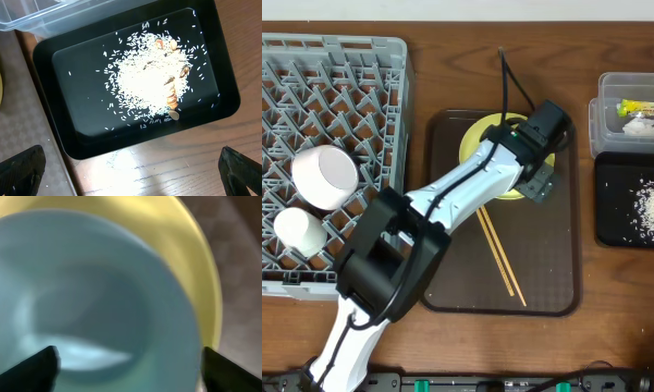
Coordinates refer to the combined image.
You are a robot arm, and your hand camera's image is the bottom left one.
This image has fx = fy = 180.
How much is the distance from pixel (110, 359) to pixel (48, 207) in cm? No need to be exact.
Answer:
Roughly 11 cm
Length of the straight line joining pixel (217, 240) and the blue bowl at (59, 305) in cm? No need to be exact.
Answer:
Roughly 11 cm
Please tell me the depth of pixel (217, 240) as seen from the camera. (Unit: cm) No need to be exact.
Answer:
Roughly 11 cm
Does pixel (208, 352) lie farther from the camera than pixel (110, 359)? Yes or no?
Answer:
No
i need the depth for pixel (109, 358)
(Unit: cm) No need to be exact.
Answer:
Roughly 12 cm
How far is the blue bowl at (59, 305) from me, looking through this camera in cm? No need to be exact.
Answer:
Roughly 12 cm
